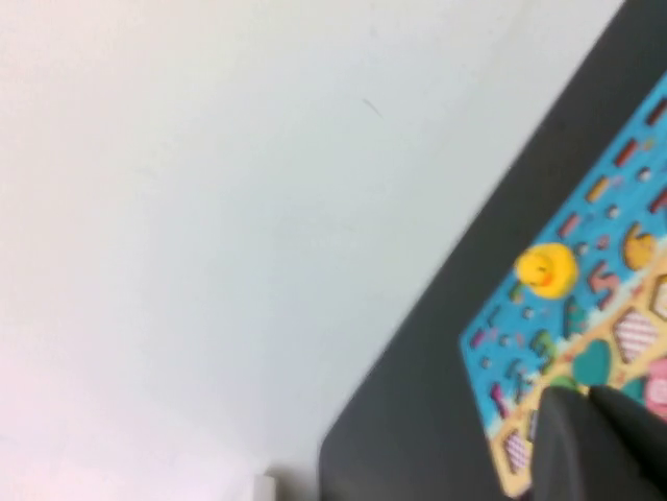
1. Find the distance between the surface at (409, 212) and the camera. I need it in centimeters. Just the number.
74.2
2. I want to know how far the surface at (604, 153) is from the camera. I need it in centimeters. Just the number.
53.0
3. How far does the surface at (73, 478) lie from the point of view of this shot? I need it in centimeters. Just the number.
97.9
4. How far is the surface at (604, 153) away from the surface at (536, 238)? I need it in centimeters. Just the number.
9.8
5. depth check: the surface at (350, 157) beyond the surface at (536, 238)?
yes
